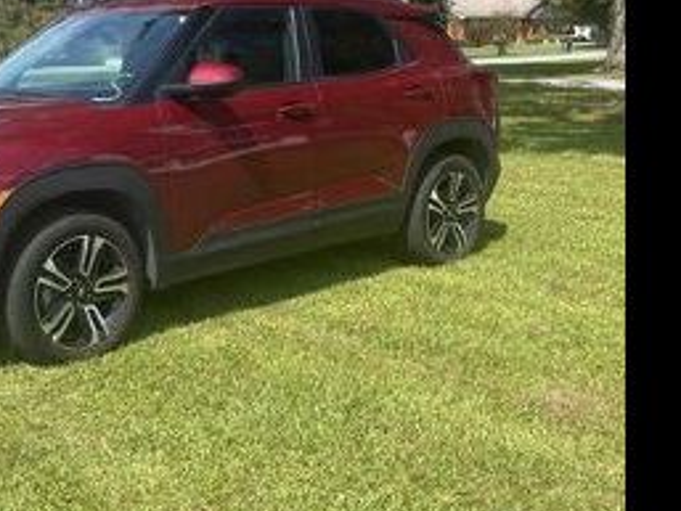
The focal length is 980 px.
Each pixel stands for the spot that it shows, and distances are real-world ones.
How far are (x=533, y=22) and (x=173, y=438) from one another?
9032mm

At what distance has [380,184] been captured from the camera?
5475 mm

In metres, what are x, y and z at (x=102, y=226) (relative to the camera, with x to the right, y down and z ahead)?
(-1.02, -0.13, 4.11)

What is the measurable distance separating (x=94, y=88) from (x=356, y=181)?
1.57 metres

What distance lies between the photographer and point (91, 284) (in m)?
4.11

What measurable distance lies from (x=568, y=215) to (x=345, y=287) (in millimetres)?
2548

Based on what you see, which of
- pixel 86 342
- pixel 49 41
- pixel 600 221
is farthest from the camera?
pixel 600 221

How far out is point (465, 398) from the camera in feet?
12.6

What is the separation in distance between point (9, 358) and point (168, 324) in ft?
2.79

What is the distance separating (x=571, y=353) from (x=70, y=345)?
2111mm

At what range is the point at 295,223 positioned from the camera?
4968mm

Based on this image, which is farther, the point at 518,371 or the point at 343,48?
the point at 343,48

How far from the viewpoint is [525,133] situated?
10.7 metres

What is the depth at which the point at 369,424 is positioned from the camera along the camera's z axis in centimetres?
356

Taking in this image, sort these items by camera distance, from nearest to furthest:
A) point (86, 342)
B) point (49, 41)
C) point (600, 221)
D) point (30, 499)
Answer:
point (30, 499) → point (86, 342) → point (49, 41) → point (600, 221)

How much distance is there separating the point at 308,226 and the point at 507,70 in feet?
14.4

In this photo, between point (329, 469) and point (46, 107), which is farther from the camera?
point (46, 107)

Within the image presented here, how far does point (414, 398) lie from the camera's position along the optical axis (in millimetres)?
3829

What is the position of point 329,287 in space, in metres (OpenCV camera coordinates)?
(-0.06, 0.17, 5.45)

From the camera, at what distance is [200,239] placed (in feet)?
14.7

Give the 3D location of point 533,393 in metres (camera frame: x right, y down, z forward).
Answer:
(0.71, 0.52, 3.91)

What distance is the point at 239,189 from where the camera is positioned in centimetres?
464
